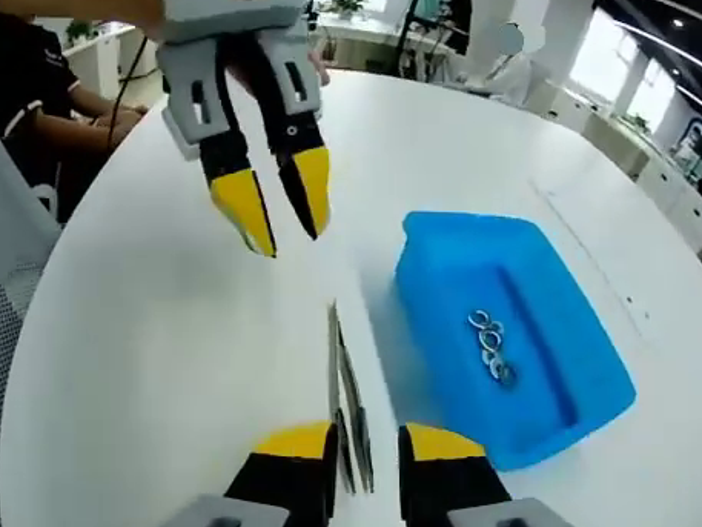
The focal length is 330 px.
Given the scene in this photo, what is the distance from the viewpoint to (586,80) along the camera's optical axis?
3.233 m

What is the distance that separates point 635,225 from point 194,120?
684mm

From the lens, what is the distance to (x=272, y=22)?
136 mm

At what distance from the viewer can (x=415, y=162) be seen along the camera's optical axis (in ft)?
1.242

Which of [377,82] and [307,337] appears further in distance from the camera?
[377,82]

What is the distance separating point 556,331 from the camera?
0.203 meters

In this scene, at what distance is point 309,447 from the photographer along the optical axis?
8.2cm

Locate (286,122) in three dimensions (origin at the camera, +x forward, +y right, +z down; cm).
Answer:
(15.7, -3.4, -7.4)

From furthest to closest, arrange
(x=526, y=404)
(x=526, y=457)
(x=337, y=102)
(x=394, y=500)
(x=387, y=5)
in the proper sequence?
(x=387, y=5), (x=337, y=102), (x=526, y=404), (x=394, y=500), (x=526, y=457)

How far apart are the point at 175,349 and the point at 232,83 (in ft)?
1.737

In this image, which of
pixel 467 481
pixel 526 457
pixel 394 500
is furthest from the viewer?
pixel 394 500

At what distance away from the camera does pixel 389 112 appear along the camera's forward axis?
0.494 meters

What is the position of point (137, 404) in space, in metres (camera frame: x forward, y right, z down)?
(0.141, -0.122, 0.077)

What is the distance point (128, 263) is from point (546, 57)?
4470 mm

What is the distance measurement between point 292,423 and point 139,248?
0.178m

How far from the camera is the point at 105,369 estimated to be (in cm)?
14.8

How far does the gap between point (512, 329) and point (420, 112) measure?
0.442m

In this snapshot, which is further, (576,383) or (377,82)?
(377,82)

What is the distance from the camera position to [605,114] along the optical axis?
6.660 feet

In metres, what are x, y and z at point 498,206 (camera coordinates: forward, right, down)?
(0.344, 0.169, -0.067)

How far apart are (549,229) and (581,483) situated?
0.287 meters

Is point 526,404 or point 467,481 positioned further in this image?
point 526,404

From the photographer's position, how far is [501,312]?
23.0cm
